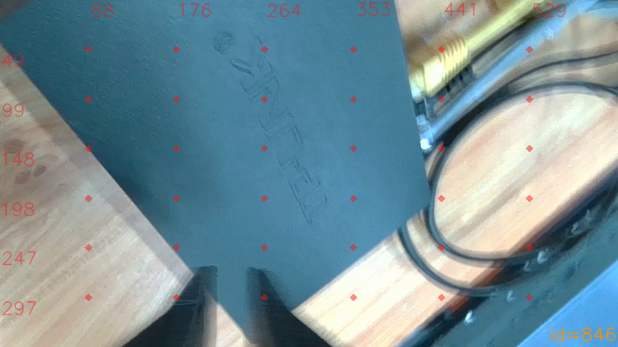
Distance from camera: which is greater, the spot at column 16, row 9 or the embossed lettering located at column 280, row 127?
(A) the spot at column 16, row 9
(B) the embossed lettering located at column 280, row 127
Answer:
(B) the embossed lettering located at column 280, row 127
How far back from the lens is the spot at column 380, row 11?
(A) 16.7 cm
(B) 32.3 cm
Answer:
(A) 16.7 cm
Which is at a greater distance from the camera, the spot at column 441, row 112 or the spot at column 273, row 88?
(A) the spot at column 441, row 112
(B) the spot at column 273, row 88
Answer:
(A) the spot at column 441, row 112
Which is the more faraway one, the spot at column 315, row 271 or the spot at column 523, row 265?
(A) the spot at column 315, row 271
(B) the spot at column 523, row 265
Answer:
(B) the spot at column 523, row 265
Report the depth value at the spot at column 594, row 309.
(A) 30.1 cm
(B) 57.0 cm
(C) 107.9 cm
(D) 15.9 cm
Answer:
(B) 57.0 cm
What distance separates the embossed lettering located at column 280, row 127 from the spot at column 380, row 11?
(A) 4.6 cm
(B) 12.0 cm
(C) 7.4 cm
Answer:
(A) 4.6 cm
